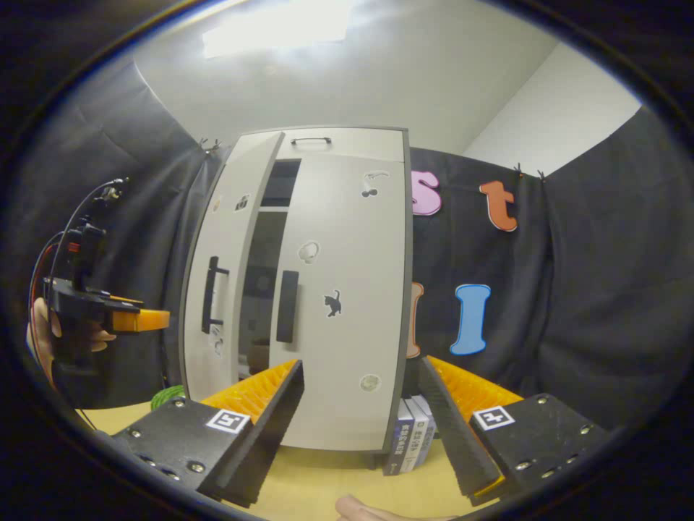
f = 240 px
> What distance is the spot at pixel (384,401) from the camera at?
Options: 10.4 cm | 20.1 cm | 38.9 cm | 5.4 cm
38.9 cm
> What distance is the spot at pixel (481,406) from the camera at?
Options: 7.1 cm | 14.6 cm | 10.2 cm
7.1 cm
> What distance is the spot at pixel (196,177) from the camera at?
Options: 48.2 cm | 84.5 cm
84.5 cm
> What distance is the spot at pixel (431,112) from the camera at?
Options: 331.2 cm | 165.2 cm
165.2 cm
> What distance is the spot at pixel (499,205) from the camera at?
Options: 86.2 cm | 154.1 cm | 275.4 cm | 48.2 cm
86.2 cm
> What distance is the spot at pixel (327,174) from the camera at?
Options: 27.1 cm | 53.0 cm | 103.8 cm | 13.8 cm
53.0 cm
